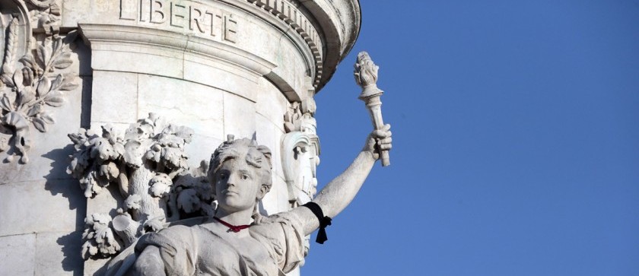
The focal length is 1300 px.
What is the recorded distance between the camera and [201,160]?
526 inches

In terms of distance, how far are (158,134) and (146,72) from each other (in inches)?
33.5

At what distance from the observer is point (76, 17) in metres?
13.6

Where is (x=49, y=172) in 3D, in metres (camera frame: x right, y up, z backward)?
(-2.69, -0.35, -13.02)

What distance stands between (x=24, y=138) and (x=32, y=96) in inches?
19.8

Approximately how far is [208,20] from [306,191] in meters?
2.42

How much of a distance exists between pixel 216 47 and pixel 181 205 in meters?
2.07

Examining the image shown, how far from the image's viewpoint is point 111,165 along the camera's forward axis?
1275 centimetres

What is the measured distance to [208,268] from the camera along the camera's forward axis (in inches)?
461

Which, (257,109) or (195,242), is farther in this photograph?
(257,109)

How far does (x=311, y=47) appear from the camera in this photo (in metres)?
15.7

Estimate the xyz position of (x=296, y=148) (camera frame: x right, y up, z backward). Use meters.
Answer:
(-0.27, -0.12, -15.15)

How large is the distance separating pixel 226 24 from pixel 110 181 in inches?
95.1

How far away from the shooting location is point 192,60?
13.9 metres

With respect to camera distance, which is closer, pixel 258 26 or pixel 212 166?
pixel 212 166

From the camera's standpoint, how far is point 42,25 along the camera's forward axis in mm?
13594

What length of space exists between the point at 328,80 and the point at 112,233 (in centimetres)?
536

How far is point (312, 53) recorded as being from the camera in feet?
52.0

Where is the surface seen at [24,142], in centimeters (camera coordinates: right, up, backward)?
(-297, -5, -1312)

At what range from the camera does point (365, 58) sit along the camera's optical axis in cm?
1398
